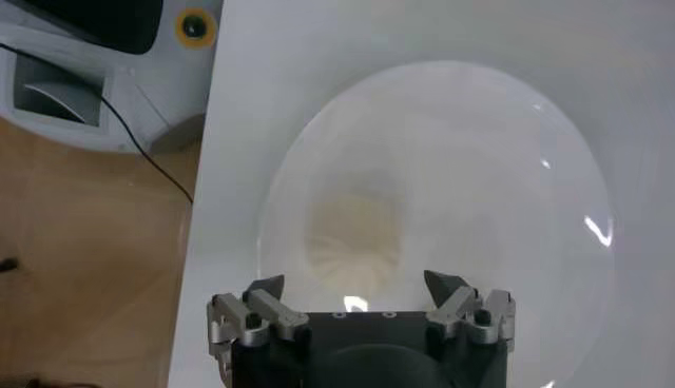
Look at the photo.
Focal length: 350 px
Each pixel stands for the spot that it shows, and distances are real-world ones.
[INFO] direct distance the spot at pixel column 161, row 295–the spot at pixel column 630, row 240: 106.5 cm
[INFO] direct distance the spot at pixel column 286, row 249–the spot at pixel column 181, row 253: 84.5 cm
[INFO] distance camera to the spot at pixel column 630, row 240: 33.5 cm
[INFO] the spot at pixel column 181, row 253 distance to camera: 100.1 cm
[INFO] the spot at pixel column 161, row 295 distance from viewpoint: 99.9 cm
